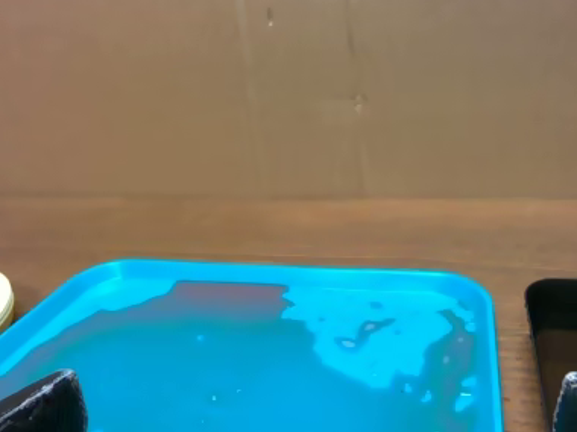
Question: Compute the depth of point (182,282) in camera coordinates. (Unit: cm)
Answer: 51

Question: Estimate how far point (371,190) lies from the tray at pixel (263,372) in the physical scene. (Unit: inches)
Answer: 13

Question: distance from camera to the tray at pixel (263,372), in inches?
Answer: 15

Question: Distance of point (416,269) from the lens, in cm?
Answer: 47

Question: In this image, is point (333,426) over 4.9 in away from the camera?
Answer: Yes

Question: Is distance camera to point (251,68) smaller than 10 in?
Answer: No

